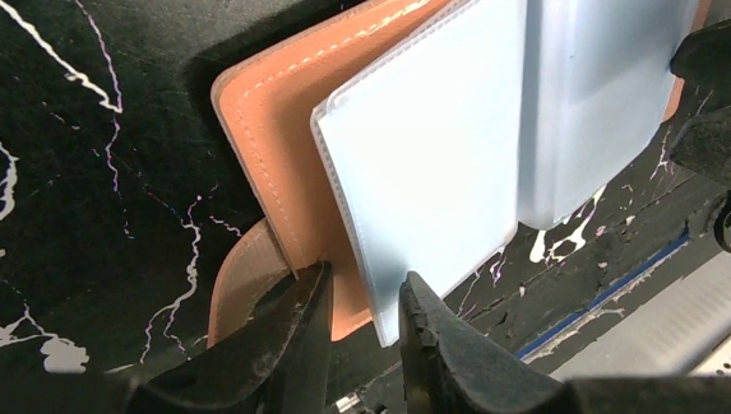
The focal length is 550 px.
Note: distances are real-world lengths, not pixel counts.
distance from pixel (569, 312) to pixel (564, 297) ... 2.7cm
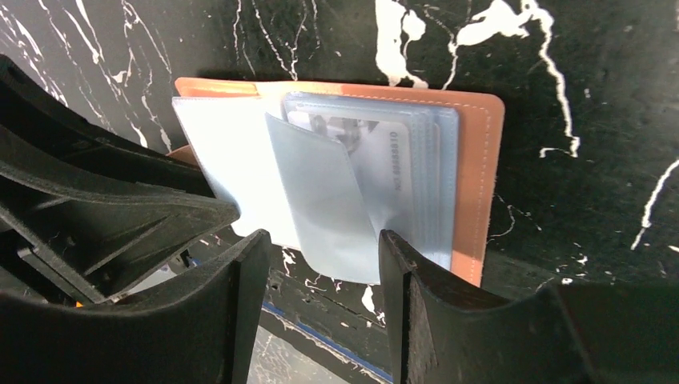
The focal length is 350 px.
distance from pixel (222, 62) to pixel (633, 259) ... 18.3cm
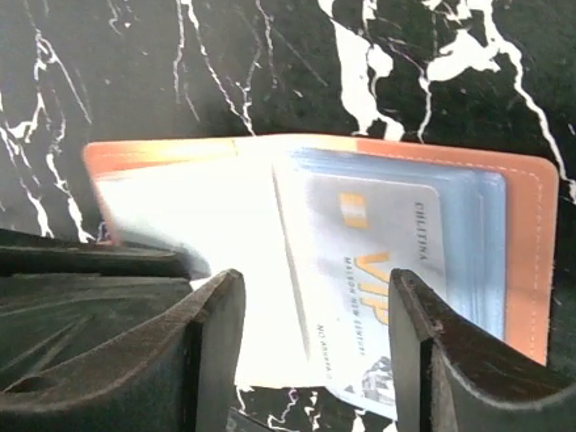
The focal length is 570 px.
distance from pixel (268, 397) to pixel (396, 177) ... 15.0cm
